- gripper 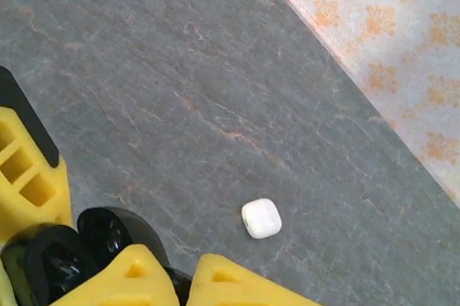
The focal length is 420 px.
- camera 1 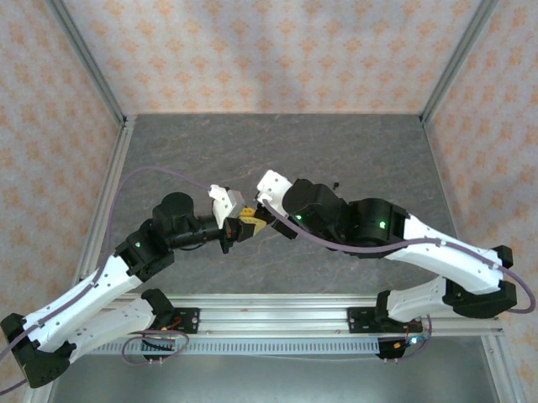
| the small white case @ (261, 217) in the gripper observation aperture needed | 1.8 in |
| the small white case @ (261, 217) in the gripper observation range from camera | 19.9 in |
